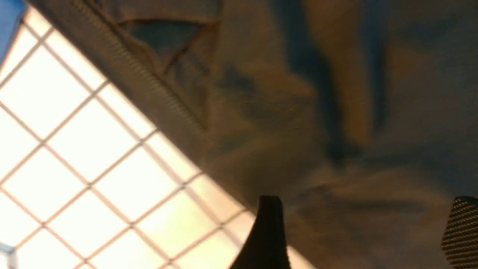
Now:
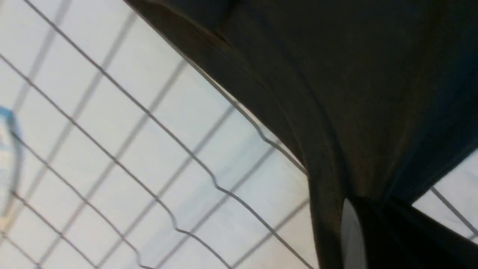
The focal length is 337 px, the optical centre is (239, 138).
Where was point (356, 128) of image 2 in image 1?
out of view
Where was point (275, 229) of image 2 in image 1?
out of view
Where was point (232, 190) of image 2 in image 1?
out of view
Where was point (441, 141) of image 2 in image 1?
out of view
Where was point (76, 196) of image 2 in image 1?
out of view
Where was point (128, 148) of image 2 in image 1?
out of view
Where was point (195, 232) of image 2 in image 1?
out of view
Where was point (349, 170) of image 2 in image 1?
out of view
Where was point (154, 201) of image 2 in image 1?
out of view
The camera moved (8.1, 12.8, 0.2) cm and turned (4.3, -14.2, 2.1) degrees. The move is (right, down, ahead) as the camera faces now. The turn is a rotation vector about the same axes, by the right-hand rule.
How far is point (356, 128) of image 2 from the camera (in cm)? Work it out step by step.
Same point in image 1: out of view, so can't triangulate
Depth ≈ 20.8 cm
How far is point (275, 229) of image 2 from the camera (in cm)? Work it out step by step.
Same point in image 1: out of view, so can't triangulate
Depth ≈ 24.2 cm
